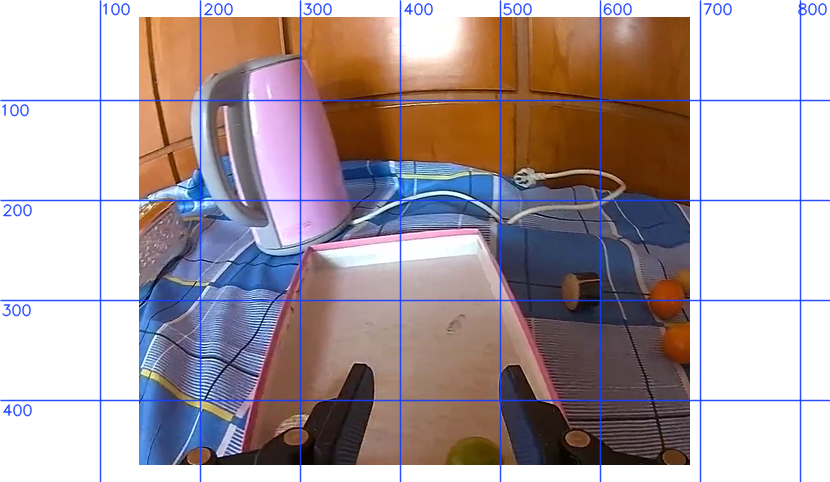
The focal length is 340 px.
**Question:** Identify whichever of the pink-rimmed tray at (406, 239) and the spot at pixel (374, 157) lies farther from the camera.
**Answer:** spot at pixel (374, 157)

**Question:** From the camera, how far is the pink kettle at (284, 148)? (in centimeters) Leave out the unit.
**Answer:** 35.4

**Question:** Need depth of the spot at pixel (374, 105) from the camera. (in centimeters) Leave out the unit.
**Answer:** 53.2

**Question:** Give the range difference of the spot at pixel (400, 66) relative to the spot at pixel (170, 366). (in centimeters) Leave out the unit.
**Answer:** 24.8

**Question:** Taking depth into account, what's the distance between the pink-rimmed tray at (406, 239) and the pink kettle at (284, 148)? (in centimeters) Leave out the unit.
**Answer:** 17.3

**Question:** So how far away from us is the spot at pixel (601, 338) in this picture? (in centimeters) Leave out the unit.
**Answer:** 24.8

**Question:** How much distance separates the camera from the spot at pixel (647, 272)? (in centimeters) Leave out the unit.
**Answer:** 31.7

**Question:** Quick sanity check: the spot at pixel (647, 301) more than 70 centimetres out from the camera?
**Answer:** no

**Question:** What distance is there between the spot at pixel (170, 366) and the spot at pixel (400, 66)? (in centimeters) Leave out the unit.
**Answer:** 50.9

